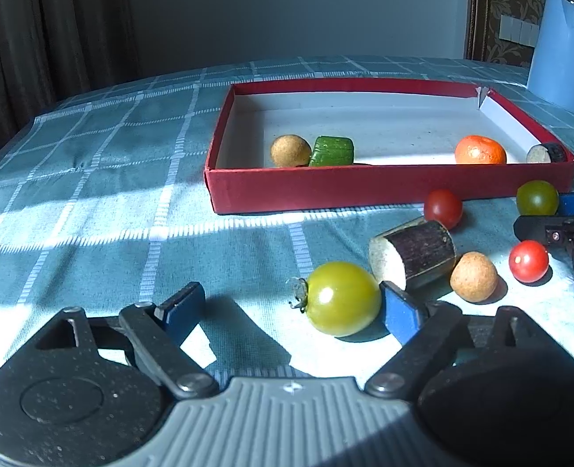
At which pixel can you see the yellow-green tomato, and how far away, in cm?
[342, 298], 13.4 cm

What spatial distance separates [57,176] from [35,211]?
0.057 meters

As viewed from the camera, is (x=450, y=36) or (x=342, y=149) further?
(x=450, y=36)

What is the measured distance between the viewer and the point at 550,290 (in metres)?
0.150

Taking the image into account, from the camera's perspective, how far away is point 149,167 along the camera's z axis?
272 millimetres

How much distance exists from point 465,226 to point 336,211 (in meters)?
0.092

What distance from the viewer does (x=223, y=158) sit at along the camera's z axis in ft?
0.812

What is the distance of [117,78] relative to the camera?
1012mm

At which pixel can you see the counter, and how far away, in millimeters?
(80,202), 236 millimeters

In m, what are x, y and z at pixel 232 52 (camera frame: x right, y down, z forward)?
(-0.201, -0.653, 1.057)

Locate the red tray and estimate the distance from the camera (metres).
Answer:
(389,188), 0.209 metres

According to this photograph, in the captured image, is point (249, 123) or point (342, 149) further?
point (249, 123)

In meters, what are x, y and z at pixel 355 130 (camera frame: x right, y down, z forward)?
(0.067, -0.100, 0.305)

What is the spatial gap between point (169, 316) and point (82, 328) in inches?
1.44

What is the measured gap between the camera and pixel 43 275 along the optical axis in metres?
0.174

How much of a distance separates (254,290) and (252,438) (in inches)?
4.87

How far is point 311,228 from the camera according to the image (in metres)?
0.208

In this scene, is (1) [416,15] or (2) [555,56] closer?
(2) [555,56]

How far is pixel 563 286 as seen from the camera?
0.149m

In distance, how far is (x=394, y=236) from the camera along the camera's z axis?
0.153 metres
